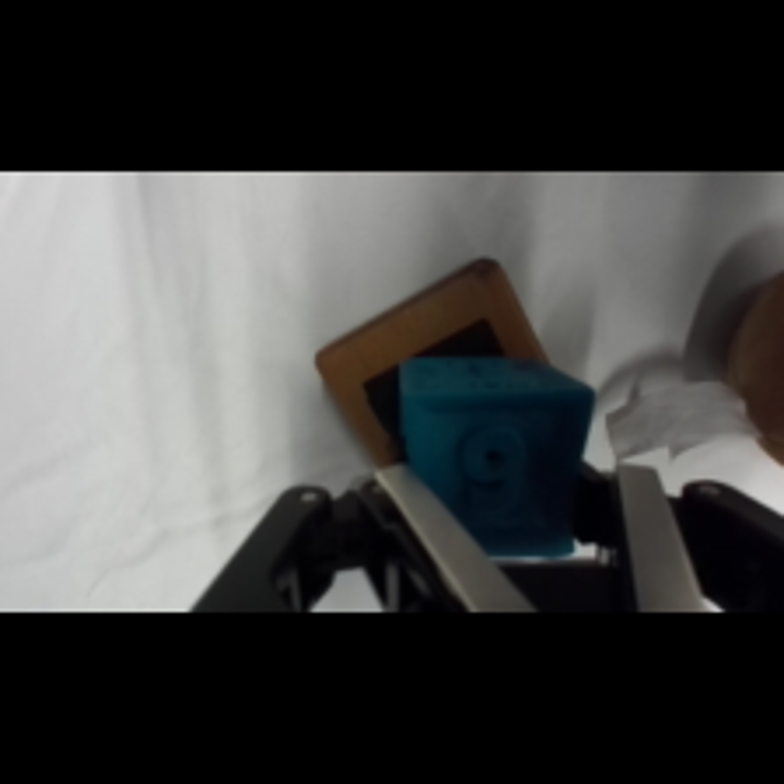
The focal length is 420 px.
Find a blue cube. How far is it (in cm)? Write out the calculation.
Location: (498, 442)
Endpoints: (407, 458), (582, 458)
Size in pixels = 582 - 407 = 175 px
True size ≈ 5.3 cm
Distance from the camera = focal length × true size / size in pixels = 420 × 5.3 / 175 = 12.7 cm
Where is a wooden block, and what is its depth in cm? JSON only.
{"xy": [481, 292], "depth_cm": 17.1}
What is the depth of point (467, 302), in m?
0.17
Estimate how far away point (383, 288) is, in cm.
20.8
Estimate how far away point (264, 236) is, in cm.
20.4
